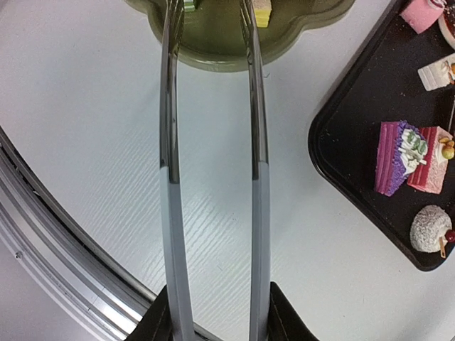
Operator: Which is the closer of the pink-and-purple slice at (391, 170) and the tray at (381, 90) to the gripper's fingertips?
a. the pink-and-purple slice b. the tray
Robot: a. the pink-and-purple slice
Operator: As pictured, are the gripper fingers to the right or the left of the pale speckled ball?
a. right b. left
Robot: b. left
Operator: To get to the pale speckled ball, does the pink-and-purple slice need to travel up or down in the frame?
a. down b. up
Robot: a. down
